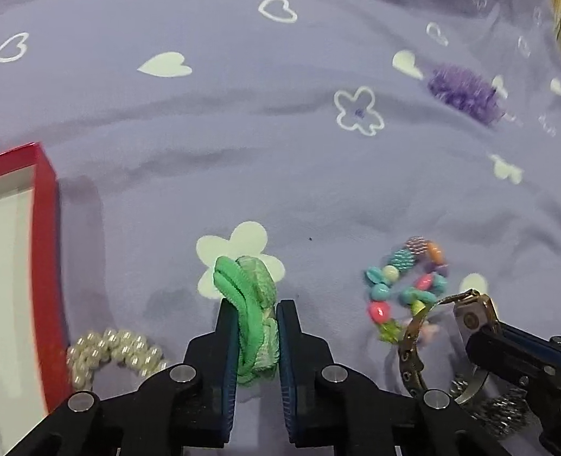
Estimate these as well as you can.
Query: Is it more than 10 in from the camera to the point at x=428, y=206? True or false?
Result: False.
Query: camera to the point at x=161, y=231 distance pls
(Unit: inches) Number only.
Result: 6
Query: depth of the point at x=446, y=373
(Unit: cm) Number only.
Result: 15
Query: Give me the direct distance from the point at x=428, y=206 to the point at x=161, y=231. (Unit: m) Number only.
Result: 0.16
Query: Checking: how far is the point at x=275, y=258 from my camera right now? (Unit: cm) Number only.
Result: 16
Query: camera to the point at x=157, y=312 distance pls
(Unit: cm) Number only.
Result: 14
